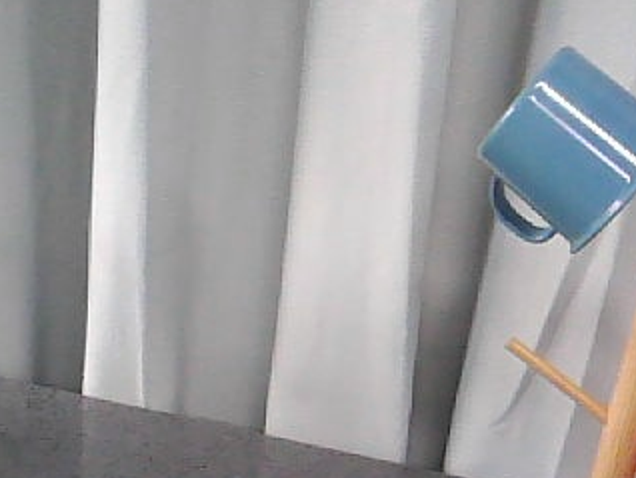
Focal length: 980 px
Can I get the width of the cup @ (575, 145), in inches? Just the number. 2.6
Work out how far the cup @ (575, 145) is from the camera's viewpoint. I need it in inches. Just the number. 16.9
